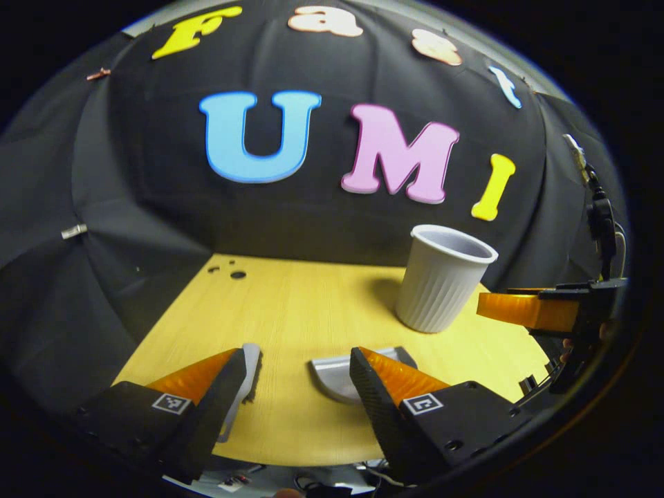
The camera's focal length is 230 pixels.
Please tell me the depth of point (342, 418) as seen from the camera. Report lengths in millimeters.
278 mm
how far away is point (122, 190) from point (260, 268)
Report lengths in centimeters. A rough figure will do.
58 cm
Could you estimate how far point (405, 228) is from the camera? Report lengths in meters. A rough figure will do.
0.71 m
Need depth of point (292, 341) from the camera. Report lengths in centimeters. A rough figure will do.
46 cm
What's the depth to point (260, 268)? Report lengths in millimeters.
749 mm
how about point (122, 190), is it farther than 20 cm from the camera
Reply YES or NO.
YES
